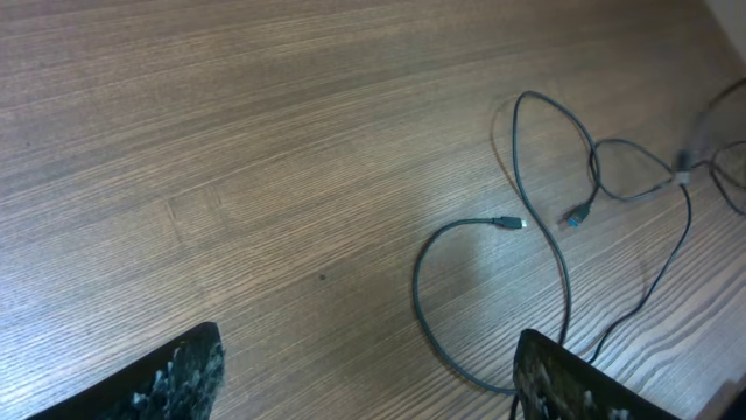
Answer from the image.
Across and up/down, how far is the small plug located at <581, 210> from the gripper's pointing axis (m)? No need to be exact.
right by 0.25 metres / down by 0.12 metres
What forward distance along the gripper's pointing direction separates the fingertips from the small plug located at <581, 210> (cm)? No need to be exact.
33 centimetres
